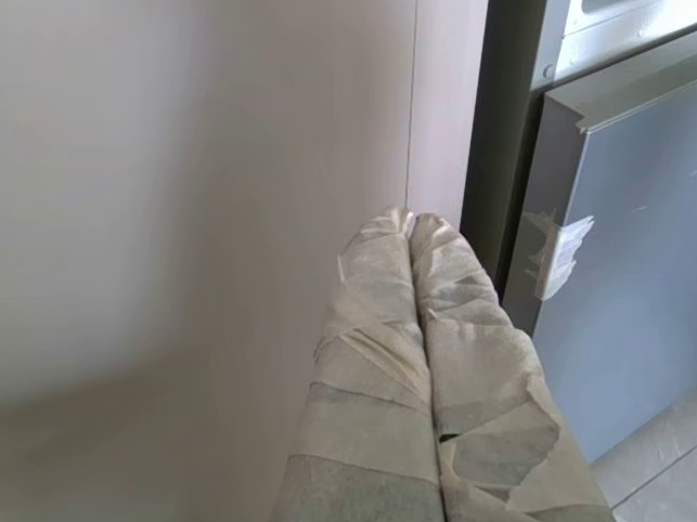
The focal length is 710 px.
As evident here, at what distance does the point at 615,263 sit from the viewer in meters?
0.712

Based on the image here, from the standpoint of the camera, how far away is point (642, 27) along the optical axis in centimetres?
61.1

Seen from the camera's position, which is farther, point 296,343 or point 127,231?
point 296,343

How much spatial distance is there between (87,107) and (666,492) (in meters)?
1.128

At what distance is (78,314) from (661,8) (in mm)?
531

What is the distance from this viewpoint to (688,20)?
641mm

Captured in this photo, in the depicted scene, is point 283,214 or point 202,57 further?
point 283,214

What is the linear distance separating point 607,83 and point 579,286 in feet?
0.672

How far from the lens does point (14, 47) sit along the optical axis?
34.5cm

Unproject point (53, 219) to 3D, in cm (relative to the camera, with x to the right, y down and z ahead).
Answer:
(-17.1, -2.4, 41.4)

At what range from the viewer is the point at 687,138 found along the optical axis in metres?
0.635

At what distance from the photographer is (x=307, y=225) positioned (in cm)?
54.7

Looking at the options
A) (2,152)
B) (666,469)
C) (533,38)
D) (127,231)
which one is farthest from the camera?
(666,469)

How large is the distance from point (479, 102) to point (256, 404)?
33.4 centimetres

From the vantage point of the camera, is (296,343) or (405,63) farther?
(296,343)

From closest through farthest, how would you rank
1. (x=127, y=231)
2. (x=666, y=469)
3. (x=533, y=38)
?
(x=127, y=231) → (x=533, y=38) → (x=666, y=469)

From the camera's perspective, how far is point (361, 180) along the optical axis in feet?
1.813

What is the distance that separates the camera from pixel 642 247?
2.390 feet

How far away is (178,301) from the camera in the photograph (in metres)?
0.514

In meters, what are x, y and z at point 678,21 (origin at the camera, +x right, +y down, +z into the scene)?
(0.291, -0.212, 0.633)

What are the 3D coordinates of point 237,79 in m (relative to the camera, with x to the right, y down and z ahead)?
(-0.066, -0.109, 0.430)

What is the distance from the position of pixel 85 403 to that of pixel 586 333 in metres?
0.525

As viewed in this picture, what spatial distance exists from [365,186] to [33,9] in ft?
0.925
